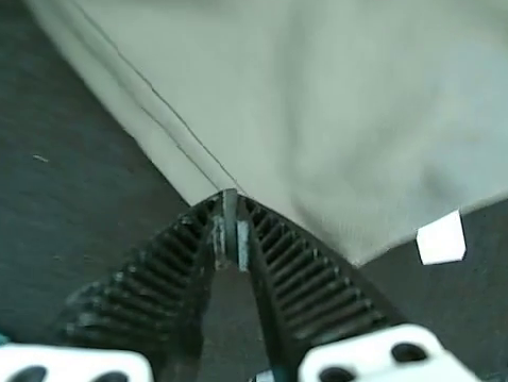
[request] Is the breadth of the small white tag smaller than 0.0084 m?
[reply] Nope
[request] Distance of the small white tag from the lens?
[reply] 0.20 m
